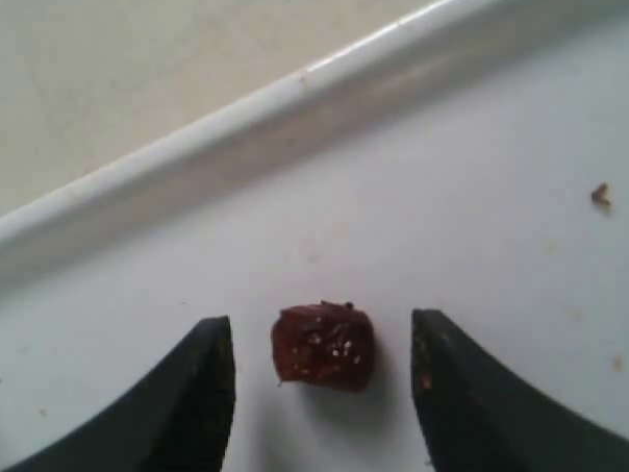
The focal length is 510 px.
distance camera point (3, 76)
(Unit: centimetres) The camera is 14.7 cm from point (3, 76).
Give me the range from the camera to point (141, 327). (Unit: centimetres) It's 14.6 cm away.
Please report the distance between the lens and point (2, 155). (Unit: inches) Its depth is about 5.9 in.
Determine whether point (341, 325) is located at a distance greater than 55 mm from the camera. Yes
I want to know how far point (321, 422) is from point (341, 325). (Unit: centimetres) My estimate is 3.6 cm.
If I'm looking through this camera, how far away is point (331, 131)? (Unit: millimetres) Approximately 127 mm.
